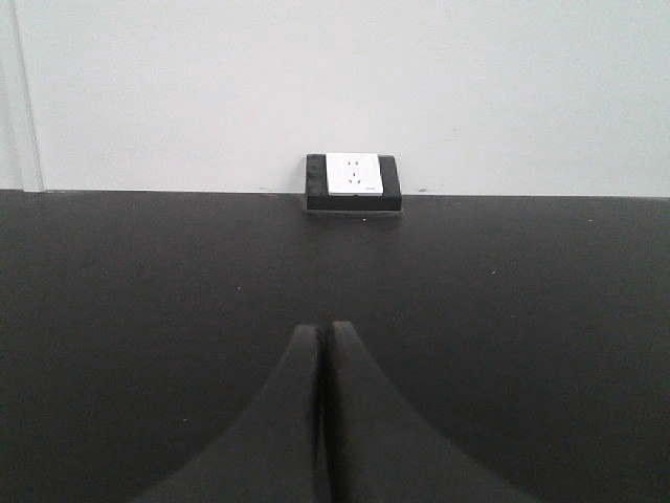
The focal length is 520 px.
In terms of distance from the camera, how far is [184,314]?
1.648 feet

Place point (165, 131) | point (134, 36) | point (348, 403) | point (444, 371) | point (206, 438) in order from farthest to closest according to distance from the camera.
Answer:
1. point (165, 131)
2. point (134, 36)
3. point (444, 371)
4. point (206, 438)
5. point (348, 403)

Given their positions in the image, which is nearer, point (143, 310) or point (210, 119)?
point (143, 310)

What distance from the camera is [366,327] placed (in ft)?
1.62

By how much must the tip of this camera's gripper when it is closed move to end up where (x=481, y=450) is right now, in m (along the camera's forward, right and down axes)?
(0.233, 0.106, 0.121)

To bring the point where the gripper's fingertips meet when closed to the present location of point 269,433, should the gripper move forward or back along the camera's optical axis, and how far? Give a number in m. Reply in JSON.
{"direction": "back", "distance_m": 0.047}

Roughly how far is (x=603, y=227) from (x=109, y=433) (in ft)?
2.33

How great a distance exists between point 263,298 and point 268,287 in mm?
24

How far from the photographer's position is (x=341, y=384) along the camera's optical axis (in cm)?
8.9

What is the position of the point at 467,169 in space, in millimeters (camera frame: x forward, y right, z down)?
(884, 244, -101)

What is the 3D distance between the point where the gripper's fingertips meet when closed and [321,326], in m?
0.38

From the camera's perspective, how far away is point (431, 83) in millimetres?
826

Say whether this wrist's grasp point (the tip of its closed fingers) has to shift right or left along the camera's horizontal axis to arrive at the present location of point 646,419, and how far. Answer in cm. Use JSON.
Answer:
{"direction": "right", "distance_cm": 23.9}

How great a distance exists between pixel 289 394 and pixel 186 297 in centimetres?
47.1

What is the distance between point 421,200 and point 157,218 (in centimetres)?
42.0

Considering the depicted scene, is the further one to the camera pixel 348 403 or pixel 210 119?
pixel 210 119

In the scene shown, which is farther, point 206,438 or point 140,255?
point 140,255

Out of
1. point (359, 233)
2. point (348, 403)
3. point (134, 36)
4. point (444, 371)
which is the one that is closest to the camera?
point (348, 403)

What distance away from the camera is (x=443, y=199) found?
872mm

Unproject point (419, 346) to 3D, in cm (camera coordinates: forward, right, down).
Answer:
(46.5, 8.5, 10.6)

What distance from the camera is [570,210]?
0.84m

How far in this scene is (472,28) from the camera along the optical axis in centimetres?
79.7

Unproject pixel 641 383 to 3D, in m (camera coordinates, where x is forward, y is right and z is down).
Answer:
(0.427, 0.260, 0.127)

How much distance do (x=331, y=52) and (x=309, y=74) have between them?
47mm

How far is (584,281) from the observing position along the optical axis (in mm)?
600

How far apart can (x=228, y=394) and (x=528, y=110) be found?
689 mm

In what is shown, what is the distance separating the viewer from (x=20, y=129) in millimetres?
809
